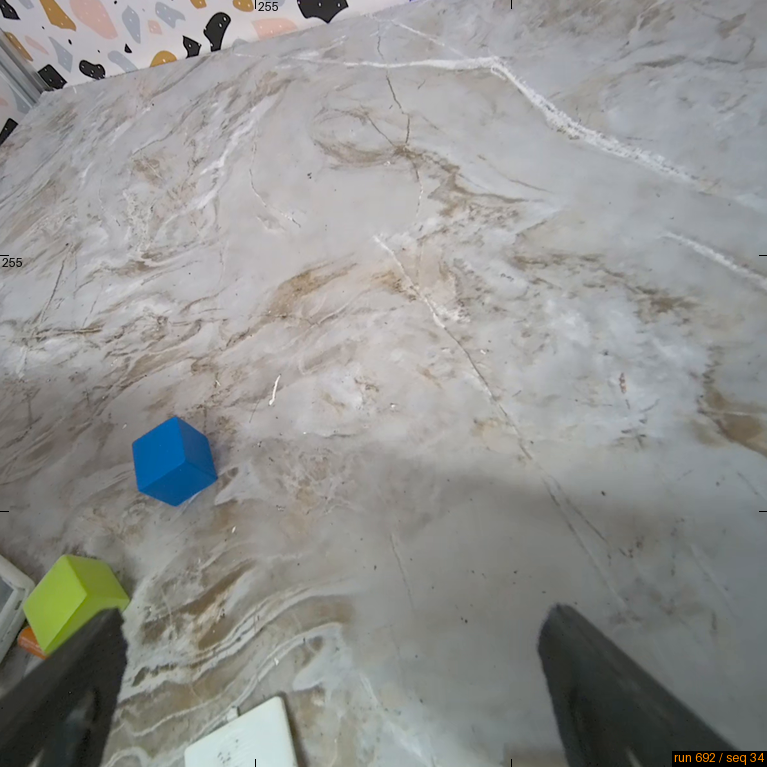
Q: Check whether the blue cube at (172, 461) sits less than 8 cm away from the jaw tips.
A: no
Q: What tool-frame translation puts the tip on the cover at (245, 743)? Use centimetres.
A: left by 3.5 cm, then down by 11.5 cm, then forward by 3.5 cm
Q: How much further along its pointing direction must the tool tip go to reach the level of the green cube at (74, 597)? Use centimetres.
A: 8.2 cm
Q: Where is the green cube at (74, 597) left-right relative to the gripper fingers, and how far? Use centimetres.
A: left by 12.2 cm
